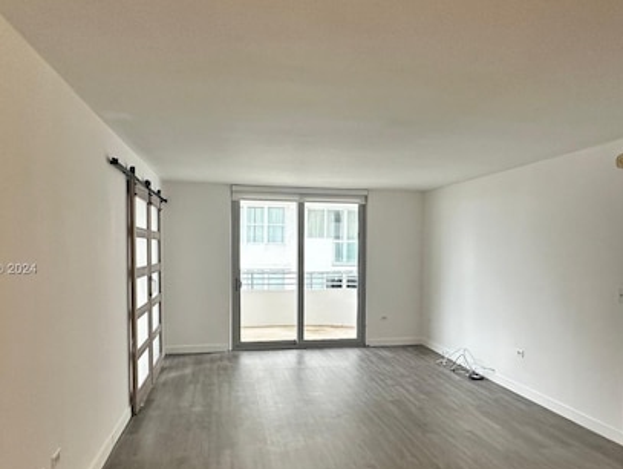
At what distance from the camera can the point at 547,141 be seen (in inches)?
146

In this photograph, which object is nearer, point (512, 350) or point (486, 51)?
point (486, 51)

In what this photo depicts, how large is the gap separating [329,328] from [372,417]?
3286mm

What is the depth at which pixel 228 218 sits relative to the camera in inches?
261

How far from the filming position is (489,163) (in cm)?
470

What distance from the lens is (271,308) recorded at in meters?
7.01

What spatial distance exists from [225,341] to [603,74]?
5.66 meters

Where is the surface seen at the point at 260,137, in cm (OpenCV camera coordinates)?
(-40, -77, 371)

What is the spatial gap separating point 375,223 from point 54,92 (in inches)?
207

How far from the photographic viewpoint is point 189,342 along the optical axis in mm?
6485

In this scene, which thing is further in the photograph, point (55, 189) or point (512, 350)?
point (512, 350)

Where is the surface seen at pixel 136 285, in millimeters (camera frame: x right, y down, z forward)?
(-1635, 498, 4277)

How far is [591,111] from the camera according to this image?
2.88 metres

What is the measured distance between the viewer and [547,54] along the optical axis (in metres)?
2.06

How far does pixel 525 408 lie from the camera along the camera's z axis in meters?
4.24

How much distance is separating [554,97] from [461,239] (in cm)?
360

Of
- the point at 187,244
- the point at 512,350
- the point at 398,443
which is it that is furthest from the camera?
the point at 187,244

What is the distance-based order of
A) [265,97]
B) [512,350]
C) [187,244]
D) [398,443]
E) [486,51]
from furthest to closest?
[187,244]
[512,350]
[398,443]
[265,97]
[486,51]

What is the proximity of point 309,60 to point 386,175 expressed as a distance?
358cm

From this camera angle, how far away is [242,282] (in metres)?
6.83

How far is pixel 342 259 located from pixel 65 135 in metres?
5.02

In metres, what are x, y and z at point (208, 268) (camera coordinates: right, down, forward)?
(-1.48, 0.52, 6.58)

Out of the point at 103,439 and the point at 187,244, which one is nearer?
the point at 103,439
